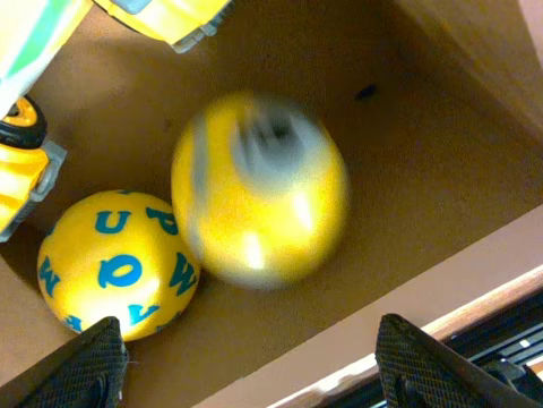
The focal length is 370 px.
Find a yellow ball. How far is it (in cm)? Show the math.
Position in the image: (119, 271)
Edges: (82, 199), (146, 335)
Span in pixels = sqrt((146 - 82)**2 + (335 - 199)**2) = 150 px
Real span ~ 6.1 cm
Depth = focal length * real span / span in pixels = 370 * 6.1 / 150 = 15.0 cm
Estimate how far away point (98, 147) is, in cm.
16.4
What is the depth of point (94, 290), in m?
0.136
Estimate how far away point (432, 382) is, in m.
0.071
